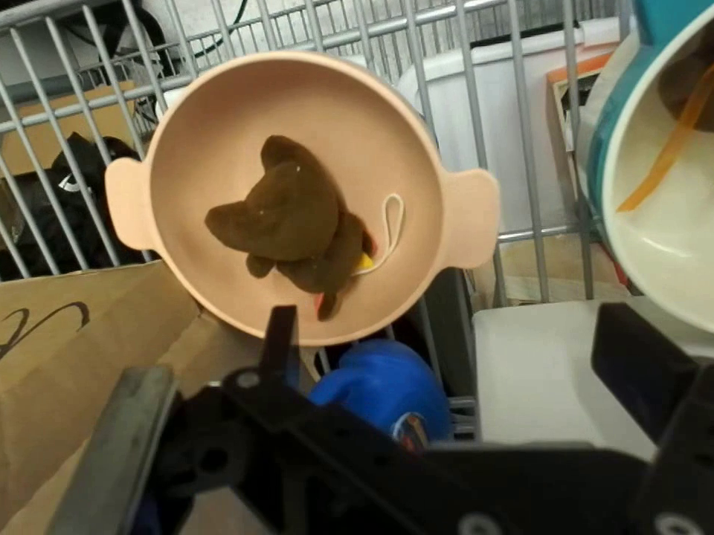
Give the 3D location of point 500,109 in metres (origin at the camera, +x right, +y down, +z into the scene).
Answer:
(0.152, -0.168, 0.580)

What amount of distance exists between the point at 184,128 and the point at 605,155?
0.147 m

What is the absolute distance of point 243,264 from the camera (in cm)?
23.9

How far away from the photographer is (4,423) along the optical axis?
0.151 meters

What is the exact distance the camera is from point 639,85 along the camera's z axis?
6.40 inches

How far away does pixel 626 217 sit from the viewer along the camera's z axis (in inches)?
8.43

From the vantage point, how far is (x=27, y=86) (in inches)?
29.66

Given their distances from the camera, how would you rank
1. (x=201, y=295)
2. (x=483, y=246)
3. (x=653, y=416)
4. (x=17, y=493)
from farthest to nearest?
(x=201, y=295)
(x=483, y=246)
(x=17, y=493)
(x=653, y=416)

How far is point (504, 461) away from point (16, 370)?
0.189m

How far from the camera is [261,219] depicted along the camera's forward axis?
20.4 cm

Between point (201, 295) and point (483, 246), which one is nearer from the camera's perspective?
point (483, 246)

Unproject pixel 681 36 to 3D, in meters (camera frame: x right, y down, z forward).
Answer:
(0.091, -0.065, 0.154)

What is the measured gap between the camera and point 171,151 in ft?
0.680

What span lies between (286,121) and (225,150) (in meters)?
0.028

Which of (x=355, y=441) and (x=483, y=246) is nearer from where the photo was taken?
(x=355, y=441)

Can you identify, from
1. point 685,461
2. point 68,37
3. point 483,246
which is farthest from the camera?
point 68,37

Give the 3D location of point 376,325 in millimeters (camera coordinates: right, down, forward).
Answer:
(8, 23, 216)

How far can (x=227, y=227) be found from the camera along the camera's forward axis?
0.206 meters

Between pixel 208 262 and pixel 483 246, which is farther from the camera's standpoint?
pixel 208 262

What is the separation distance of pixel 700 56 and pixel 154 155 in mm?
194

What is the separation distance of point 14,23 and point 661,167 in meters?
0.283

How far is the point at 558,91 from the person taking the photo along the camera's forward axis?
1.793 feet

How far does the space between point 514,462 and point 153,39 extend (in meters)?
0.962
